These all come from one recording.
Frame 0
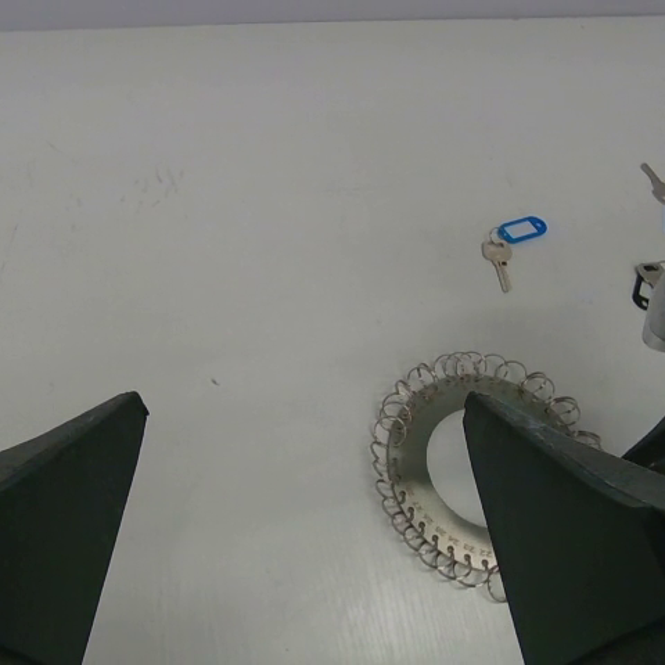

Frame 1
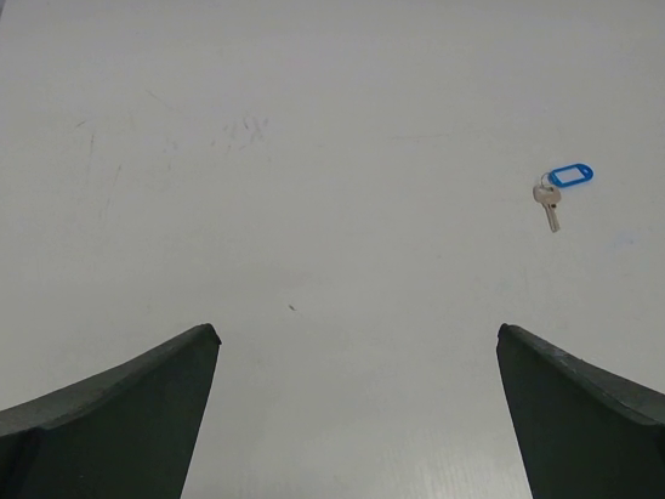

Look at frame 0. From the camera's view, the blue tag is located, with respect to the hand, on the right.
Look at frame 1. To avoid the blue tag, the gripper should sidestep left.
